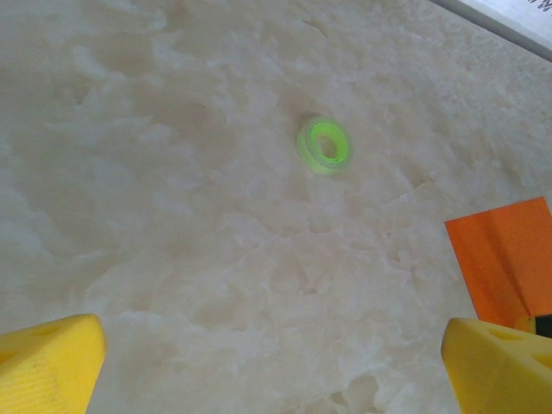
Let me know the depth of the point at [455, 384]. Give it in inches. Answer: 3 inches.
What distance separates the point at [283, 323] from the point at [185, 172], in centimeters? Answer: 12 centimeters.
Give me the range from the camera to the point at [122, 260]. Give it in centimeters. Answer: 19 centimeters.
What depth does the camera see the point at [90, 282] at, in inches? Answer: 7 inches.
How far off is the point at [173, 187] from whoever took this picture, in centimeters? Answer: 21 centimeters.
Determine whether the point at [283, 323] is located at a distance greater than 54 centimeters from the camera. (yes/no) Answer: No.
